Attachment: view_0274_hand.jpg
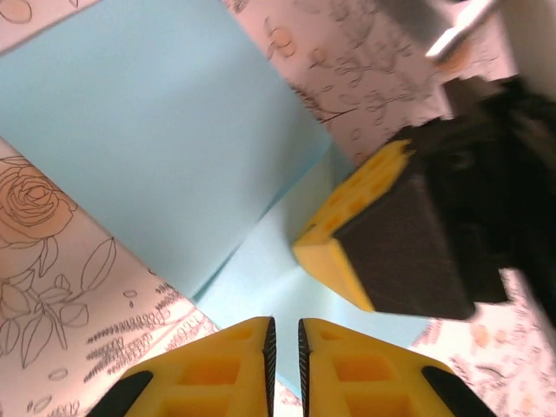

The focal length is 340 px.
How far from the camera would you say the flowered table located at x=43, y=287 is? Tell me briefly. Its depth is about 11.6 cm.
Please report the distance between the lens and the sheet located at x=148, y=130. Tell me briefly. Approximately 13.0 cm.
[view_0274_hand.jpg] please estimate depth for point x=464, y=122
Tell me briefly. It's 10.3 cm away.
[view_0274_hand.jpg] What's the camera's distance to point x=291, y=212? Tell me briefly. 15.4 cm from the camera.
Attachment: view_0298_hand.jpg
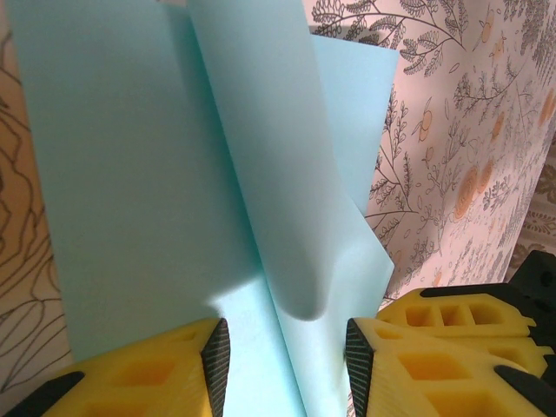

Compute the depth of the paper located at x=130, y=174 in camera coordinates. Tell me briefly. About 6.4 cm.
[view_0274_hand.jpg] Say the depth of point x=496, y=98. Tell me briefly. Close to 10.8 cm.
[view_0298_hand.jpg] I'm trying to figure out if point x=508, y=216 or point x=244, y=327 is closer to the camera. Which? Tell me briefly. Point x=244, y=327 is closer.
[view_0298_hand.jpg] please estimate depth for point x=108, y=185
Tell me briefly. Close to 6.1 cm.
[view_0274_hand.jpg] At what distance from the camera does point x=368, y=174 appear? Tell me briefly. Around 13.3 cm.
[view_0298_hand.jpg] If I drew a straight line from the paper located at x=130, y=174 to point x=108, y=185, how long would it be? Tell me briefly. Estimated: 0.4 cm.
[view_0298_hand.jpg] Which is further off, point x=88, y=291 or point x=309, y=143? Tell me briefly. Point x=309, y=143 is the farther one.
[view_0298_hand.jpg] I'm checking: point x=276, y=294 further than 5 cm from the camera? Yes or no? Yes
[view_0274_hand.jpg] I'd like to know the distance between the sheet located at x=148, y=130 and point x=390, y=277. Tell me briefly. Just about 10.5 cm.
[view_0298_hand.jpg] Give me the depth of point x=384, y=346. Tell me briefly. It's 7.2 cm away.
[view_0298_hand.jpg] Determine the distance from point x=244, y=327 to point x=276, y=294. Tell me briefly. It comes to 1.4 cm.
